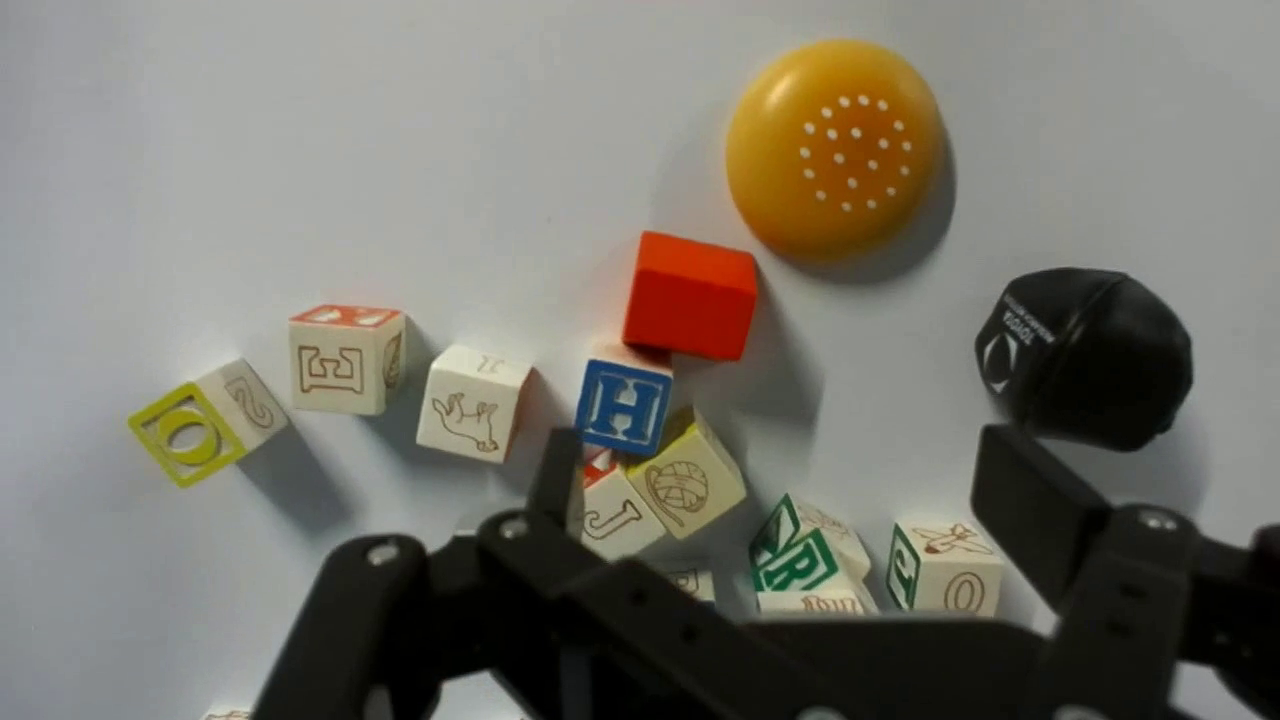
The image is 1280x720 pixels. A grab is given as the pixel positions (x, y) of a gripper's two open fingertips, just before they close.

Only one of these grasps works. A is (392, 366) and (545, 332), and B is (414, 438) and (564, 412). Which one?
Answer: B

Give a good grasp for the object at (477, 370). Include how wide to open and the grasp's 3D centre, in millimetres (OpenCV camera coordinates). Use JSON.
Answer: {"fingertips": [[483, 472], [492, 307]], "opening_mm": 63, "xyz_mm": [-57, 10, 265]}

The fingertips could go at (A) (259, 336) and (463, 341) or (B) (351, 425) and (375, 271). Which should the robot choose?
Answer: B

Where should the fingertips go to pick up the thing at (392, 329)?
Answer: [[339, 416], [385, 280]]

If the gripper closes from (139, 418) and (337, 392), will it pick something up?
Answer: No

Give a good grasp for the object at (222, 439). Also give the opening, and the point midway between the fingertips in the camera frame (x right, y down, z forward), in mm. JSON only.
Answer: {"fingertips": [[177, 340], [259, 483]], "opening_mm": 59, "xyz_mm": [-156, 18, 269]}

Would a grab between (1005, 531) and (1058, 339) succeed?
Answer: No

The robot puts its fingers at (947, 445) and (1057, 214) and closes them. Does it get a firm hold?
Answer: No

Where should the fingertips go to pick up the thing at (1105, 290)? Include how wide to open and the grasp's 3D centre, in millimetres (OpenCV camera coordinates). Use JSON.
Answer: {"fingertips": [[1005, 440], [1133, 241]], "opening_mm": 76, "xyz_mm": [143, -7, 248]}

